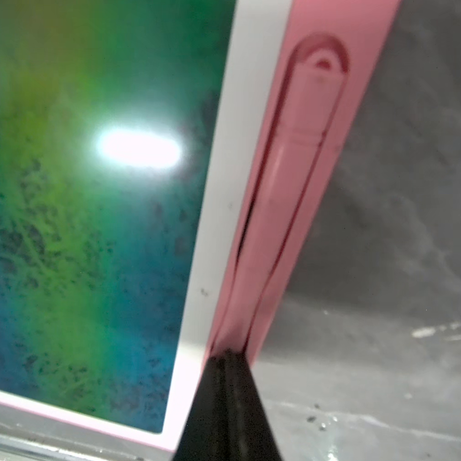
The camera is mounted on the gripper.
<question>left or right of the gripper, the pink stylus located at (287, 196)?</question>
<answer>right</answer>
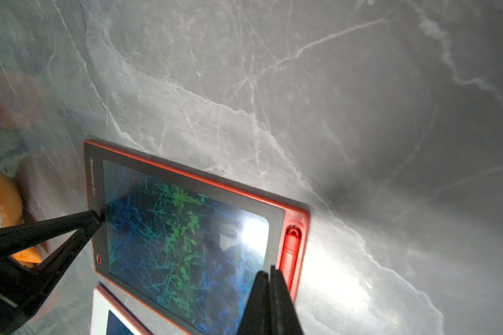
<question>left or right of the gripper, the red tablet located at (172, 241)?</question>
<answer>left</answer>
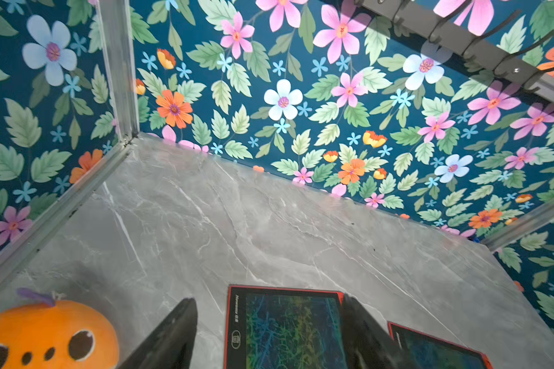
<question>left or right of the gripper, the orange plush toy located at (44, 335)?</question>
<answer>left</answer>
